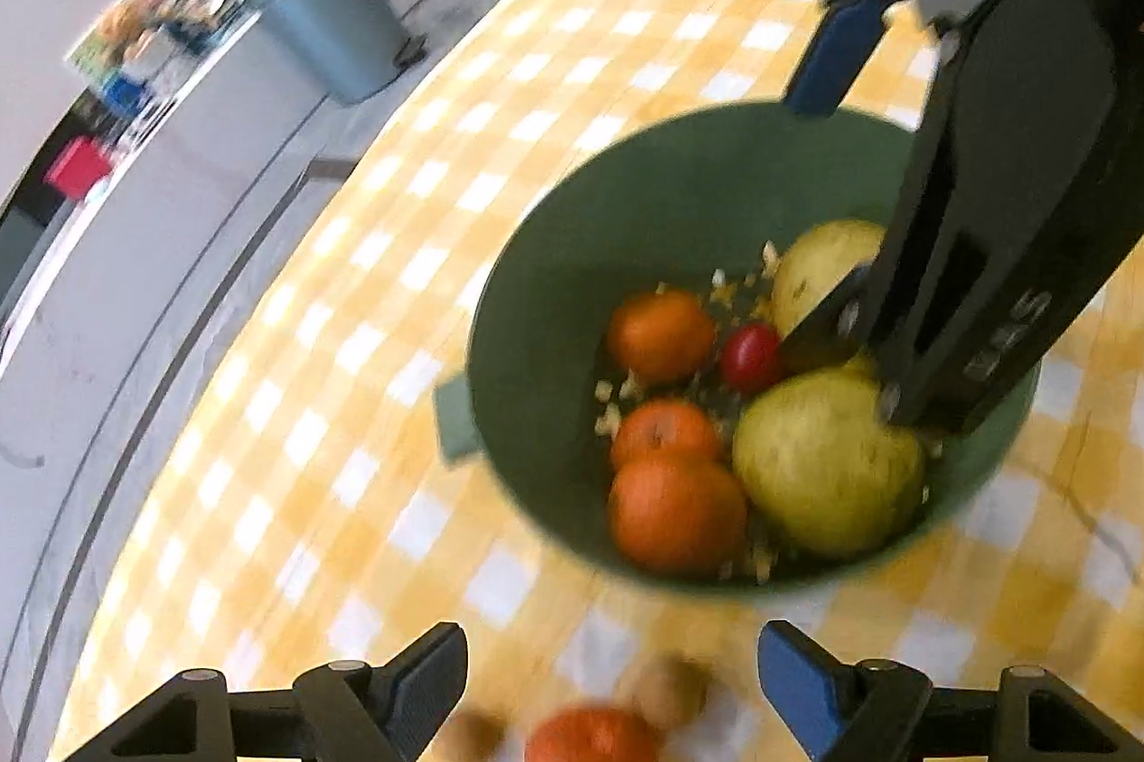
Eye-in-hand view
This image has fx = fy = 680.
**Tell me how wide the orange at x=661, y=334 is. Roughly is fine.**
Approx. 4 centimeters.

